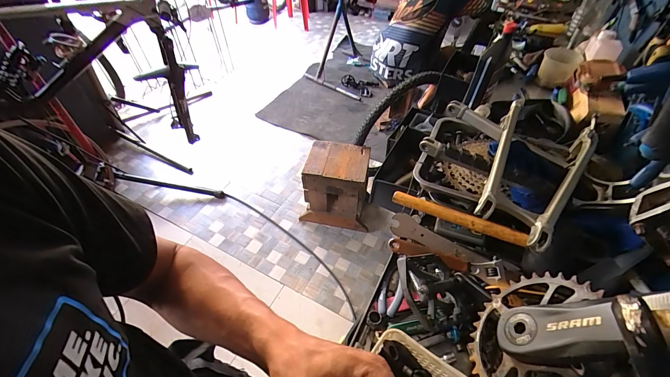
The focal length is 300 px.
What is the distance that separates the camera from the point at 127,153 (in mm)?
2017

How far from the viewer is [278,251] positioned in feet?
5.16

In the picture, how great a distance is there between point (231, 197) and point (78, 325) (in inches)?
65.92

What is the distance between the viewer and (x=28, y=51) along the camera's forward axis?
1.04 metres

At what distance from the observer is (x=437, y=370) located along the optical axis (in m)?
0.44

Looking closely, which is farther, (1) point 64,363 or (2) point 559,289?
(2) point 559,289

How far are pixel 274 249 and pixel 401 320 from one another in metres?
1.16

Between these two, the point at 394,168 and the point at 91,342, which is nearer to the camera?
the point at 91,342

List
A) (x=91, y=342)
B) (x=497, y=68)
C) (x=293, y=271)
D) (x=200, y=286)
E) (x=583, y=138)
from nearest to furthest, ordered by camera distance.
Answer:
(x=91, y=342)
(x=200, y=286)
(x=583, y=138)
(x=497, y=68)
(x=293, y=271)

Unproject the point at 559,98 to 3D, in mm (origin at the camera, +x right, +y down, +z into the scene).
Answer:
(753, -302, 1010)

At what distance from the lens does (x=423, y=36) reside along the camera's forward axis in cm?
169.1

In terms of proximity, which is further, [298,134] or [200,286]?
[298,134]

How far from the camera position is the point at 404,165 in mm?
1042

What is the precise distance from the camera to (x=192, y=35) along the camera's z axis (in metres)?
2.28

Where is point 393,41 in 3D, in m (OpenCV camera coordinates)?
(0.333, -0.831, 1.697)

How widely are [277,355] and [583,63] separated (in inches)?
46.61

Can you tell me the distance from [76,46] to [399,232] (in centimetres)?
134.0

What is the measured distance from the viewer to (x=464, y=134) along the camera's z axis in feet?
2.56

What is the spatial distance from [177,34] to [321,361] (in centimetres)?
251.9

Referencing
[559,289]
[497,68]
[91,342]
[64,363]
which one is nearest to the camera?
[64,363]

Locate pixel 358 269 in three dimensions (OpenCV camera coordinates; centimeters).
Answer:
(11.9, 40.7, 150.4)

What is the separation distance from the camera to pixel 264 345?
24.9 centimetres

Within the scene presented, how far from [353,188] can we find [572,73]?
900 mm
